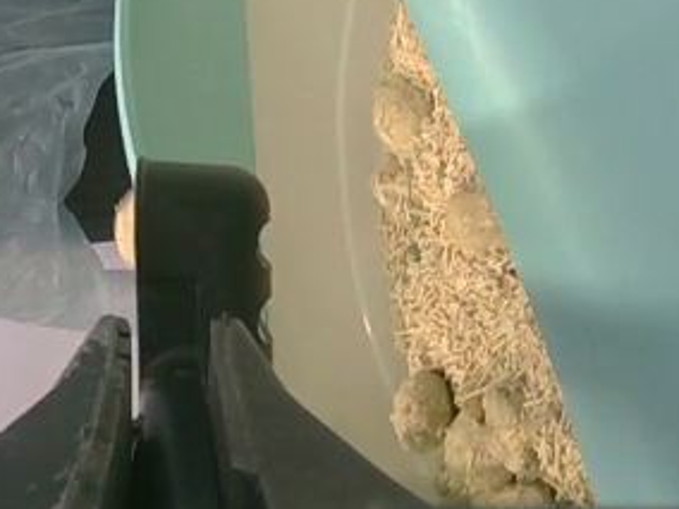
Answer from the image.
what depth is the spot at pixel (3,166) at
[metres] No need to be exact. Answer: That's 0.44 metres.
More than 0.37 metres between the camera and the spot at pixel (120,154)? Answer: yes
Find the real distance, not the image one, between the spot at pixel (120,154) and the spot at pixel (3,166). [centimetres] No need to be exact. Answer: My estimate is 6 centimetres.
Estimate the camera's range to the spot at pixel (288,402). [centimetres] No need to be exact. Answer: Maybe 10 centimetres.
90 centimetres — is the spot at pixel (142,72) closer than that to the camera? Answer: yes
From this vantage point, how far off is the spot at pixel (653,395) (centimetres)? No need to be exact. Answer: About 14 centimetres.
